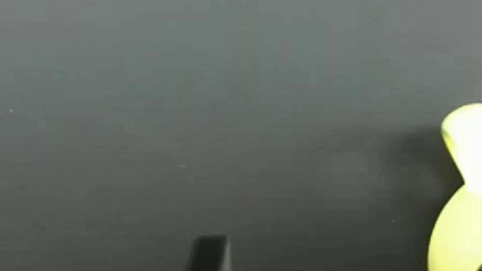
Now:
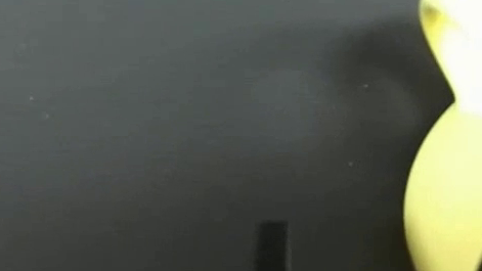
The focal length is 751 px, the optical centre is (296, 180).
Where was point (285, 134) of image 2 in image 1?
[349, 198]
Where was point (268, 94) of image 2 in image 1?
[339, 171]
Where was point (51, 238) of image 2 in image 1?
[185, 259]
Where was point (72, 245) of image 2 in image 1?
hidden
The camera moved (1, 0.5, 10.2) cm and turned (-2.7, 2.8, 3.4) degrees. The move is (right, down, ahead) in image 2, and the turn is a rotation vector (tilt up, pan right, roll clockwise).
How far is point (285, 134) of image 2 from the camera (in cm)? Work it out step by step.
Same point in image 1: (349, 198)
Lens distortion: small
Without the rotation = (349, 198) rotated by (2.7, -2.8, -3.4) degrees = (312, 161)
Parallax in x = 312 - 285 = 27 px
Pixels from centre = 312 - 296 = 16 px
Depth = (focal length * move right - pixels from centre * move ahead) / parallax = (751 * 1 - 16 * 10.2) / 27 = (751 - 163.2) / 27 = 587.8 / 27 = 21.8 cm
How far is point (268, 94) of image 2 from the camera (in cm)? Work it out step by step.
Same point in image 1: (339, 171)
Lens distortion: small
Without the rotation = (339, 171) rotated by (2.7, -2.8, -3.4) degrees = (301, 134)
Parallax in y = 134 - 94 = 40 px
Pixels from centre = 134 - 180 = -46 px
Depth = (focal length * move down - pixels from centre * move ahead) / parallax = (751 * 0.5 - (-46) * 10.2) / 40 = (375.5 - (-469.2)) / 40 = 844.7 / 40 = 21.1 cm
